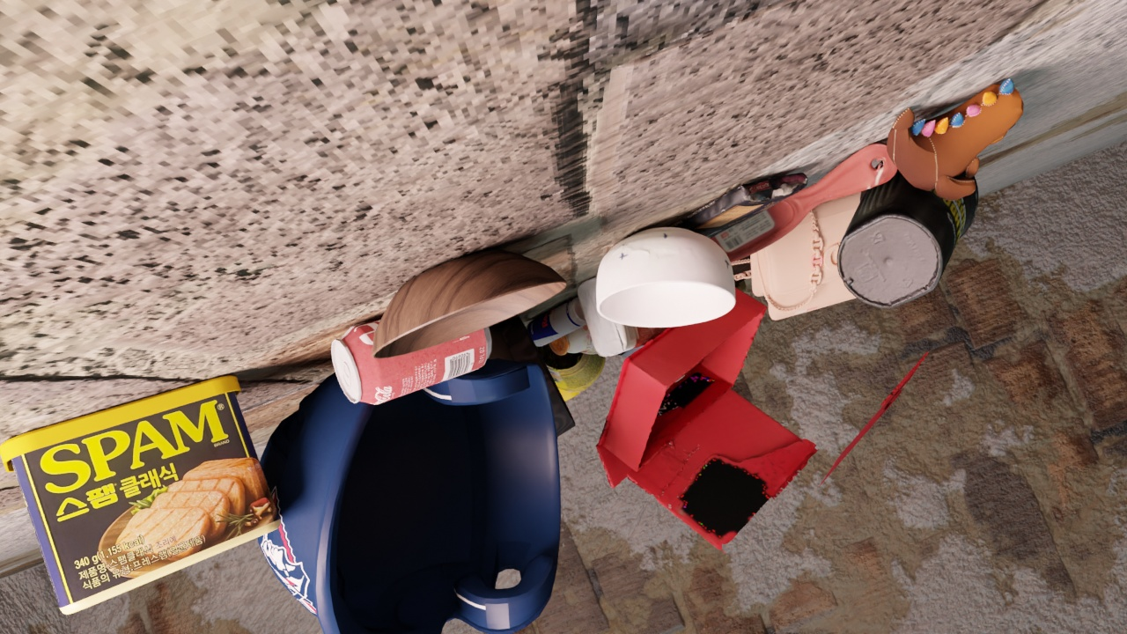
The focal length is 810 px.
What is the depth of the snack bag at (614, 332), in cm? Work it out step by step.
Edges: (578, 287), (648, 340)
Real span ≈ 9.4 cm
Span in pixels = √((648 - 578)² + (340 - 287)²) = 88 px
Depth = focal length · real span / span in pixels = 810 · 9.4 / 88 = 86.5 cm
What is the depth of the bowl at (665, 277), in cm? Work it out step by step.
Edges: (595, 278), (734, 278)
Real span ≈ 10.4 cm
Span in pixels = 734 - 595 = 139 px
Depth = focal length · real span / span in pixels = 810 · 10.4 / 139 = 60.6 cm
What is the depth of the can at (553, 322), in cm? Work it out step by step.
Edges: (530, 336), (582, 310)
Real span ≈ 6.5 cm
Span in pixels = √((582 - 530)² + (336 - 310)²) = 58 px
Depth = focal length · real span / span in pixels = 810 · 6.5 / 58 = 90.8 cm
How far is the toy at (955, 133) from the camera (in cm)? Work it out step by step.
Edges: (887, 150), (1023, 109)
Real span ≈ 9.8 cm
Span in pixels = √((1023 - 887)² + (150 - 109)²) = 142 px
Depth = focal length · real span / span in pixels = 810 · 9.8 / 142 = 55.9 cm
